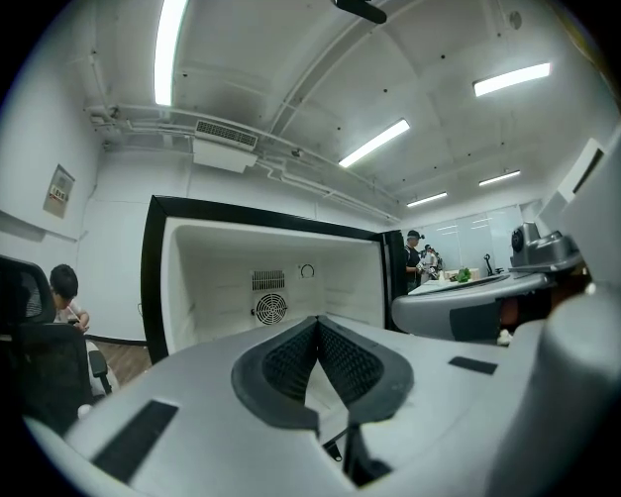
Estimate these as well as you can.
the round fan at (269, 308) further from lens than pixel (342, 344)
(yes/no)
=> Yes
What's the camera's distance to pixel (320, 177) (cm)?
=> 315.0 cm or so.
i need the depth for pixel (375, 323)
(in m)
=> Approximately 0.311 m.
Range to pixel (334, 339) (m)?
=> Somewhere near 0.081 m.
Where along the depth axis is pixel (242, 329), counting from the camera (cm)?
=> It's roughly 31.2 cm from the lens.
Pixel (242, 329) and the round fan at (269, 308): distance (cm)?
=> 8.4 cm or so.
